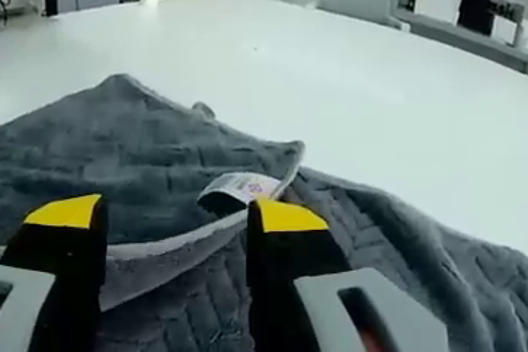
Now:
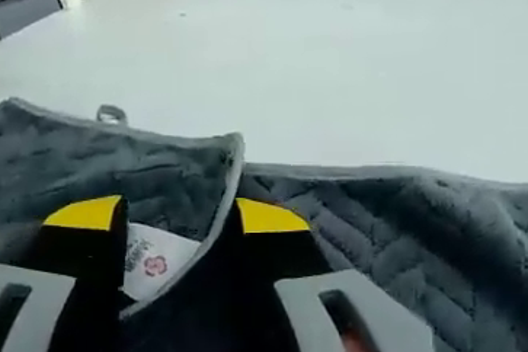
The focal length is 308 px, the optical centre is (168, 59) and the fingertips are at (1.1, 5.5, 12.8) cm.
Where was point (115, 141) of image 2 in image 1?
[212, 129]
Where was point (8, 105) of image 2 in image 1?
[120, 79]
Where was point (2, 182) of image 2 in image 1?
[124, 134]
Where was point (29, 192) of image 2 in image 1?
[152, 146]
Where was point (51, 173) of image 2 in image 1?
[164, 138]
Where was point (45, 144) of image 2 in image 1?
[155, 117]
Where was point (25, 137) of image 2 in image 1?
[136, 107]
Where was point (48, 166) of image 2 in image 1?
[161, 132]
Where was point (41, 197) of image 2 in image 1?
[163, 151]
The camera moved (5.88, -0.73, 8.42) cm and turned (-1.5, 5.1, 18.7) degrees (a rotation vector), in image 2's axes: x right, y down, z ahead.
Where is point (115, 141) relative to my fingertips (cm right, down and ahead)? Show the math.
Same point in image 1: (212, 129)
Lens distortion: small
Without the rotation = (212, 129) rotated by (1.5, -5.1, -18.7) degrees = (203, 107)
Shift in x = 203 - 115 = 88 px
Pixels from centre = 203 - 168 = 35 px
Depth = (focal length * move right - pixels from centre * move ahead) / shift = (308 * 5.88 - 35 * 8.42) / 88 = (1811.04 - 294.7) / 88 = 1516.34 / 88 = 17.2 cm
Right of the camera ~ -3.1 cm
Down from the camera ~ 4.8 cm
From the fingertips = (right, down, depth) - fingertips = (-3.1, 4.8, 17.2) - (1.1, 5.5, 12.8) = (-4.2, -0.7, 4.4) cm
Would the fingertips close on that exact spot? no
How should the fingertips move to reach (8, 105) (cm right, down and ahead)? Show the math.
Same point in image 1: (120, 79)
Lens distortion: too large to triangulate
Estimated depth ~ 23.2 cm
Right of the camera ~ -13.5 cm
Down from the camera ~ 3.9 cm
From the fingertips = (right, down, depth) - fingertips = (-13.5, 3.9, 23.2) - (1.1, 5.5, 12.8) = (-14.6, -1.6, 10.4) cm
Would the fingertips close on that exact spot? no
